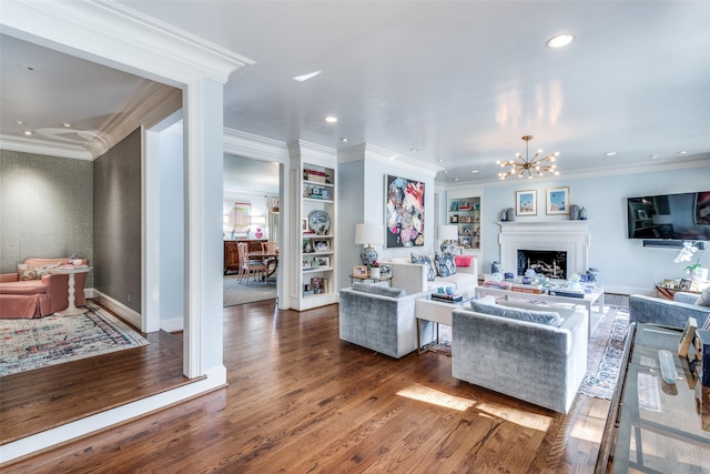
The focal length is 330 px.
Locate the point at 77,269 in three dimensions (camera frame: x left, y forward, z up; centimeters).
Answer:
(392, 462, -45)

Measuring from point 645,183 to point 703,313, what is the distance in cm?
460

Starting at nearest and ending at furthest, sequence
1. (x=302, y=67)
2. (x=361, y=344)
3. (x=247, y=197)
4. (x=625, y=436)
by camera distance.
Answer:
(x=625, y=436)
(x=302, y=67)
(x=361, y=344)
(x=247, y=197)

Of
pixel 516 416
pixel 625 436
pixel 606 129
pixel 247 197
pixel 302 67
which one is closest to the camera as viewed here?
pixel 625 436

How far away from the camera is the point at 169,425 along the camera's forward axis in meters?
2.22

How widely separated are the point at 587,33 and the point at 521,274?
685 cm

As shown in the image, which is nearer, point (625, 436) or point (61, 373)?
point (625, 436)

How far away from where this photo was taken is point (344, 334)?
12.2ft

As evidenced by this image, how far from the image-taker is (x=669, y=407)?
1.29 m

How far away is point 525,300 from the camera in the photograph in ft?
13.9

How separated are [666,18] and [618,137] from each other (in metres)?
3.22

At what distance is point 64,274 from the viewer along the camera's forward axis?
15.6 feet

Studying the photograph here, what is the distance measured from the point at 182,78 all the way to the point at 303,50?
95cm

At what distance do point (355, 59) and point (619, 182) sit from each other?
22.6 feet

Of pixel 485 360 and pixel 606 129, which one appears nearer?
pixel 485 360

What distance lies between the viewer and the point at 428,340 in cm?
370

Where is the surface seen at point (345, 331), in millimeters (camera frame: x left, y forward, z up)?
(107, 3717, -1070)

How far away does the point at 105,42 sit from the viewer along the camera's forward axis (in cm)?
216

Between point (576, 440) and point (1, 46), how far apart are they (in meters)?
4.94

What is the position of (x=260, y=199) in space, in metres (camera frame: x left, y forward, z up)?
(3.25, 11.23, 1.29)

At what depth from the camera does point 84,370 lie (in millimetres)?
2807

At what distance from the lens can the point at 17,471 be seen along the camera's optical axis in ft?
5.86

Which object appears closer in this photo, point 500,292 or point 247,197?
point 500,292
